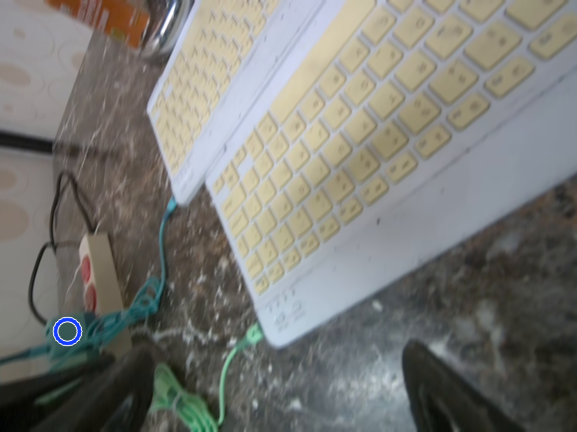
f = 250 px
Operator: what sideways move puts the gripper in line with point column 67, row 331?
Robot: Left 249 mm
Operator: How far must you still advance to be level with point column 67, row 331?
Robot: 141 mm
